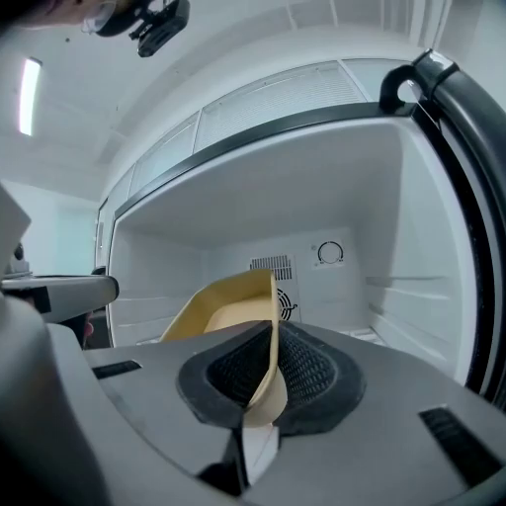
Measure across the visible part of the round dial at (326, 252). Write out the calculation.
Real span ~ 4.7 cm
Opposite edges: (317, 252), (343, 252)
Span in the image = 343 - 317 = 26 px
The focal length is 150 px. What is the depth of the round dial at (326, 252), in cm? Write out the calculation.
Distance = focal length * real span / span in the image = 150 * 4.7 / 26 = 27.1 cm
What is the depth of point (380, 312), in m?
0.16
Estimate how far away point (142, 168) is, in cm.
113.9
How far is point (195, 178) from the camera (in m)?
0.12
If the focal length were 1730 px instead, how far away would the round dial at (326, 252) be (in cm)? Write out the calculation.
Distance = focal length * real span / span in the image = 1730 * 4.7 / 26 = 312.7 cm
